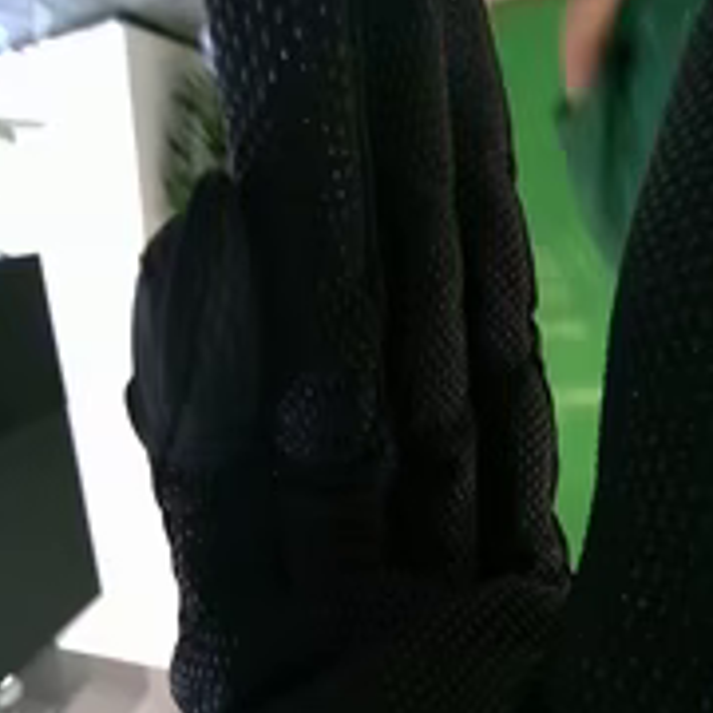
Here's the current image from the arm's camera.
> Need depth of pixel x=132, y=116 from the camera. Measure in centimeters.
259.5 centimeters
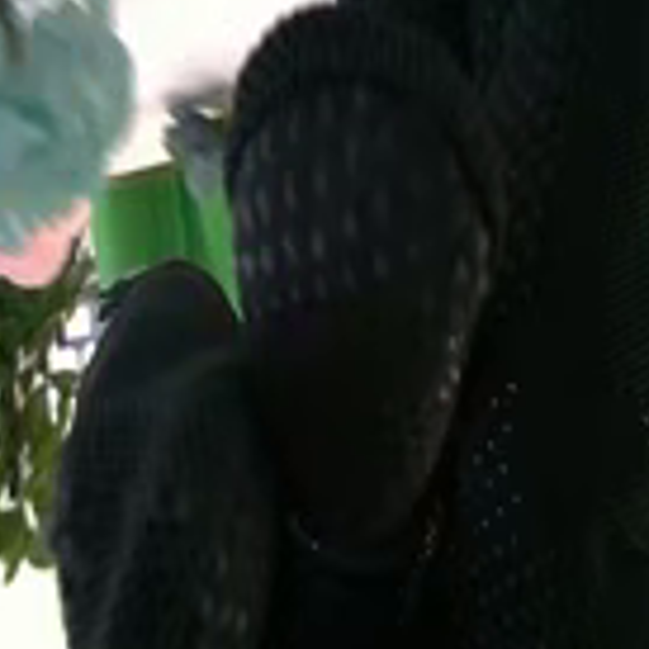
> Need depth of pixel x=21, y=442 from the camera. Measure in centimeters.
264.0 centimeters
